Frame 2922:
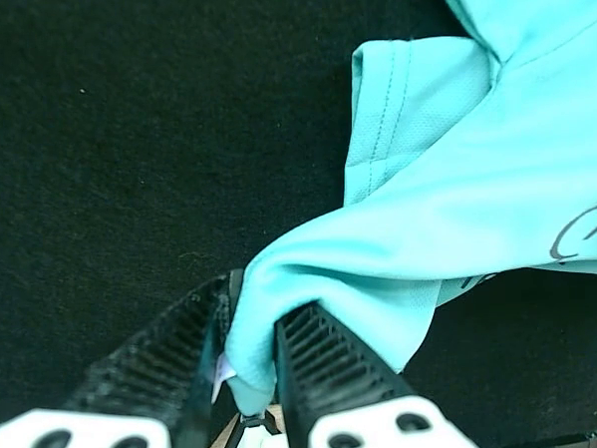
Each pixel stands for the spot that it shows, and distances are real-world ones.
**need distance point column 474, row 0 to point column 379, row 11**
I'd say 3.3 cm.

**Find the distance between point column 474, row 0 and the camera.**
It's about 15.7 cm away.

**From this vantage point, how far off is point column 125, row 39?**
The camera is 17.3 cm from point column 125, row 39.

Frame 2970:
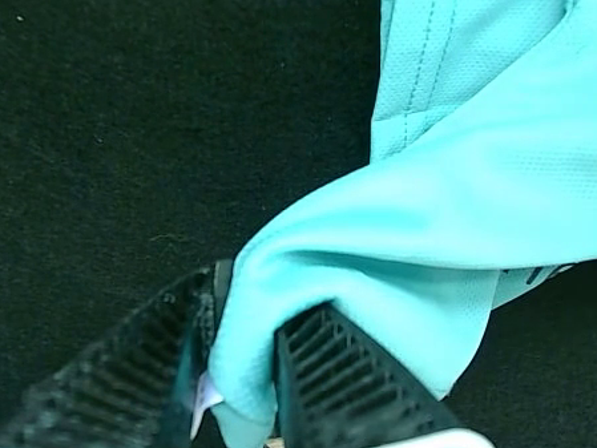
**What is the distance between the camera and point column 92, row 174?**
Point column 92, row 174 sits about 19.4 cm away.

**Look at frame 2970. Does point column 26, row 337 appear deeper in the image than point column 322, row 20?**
yep

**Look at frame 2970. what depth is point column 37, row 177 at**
That's 19.4 cm.

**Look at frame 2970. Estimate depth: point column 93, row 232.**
Point column 93, row 232 sits about 20.0 cm away.

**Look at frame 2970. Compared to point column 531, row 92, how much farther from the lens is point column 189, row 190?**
Point column 189, row 190 is 5.0 cm farther back.

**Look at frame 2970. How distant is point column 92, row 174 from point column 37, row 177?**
About 1.8 cm.

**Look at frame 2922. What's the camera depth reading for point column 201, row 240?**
That's 19.9 cm.

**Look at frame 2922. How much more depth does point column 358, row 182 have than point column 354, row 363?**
About 7.1 cm.

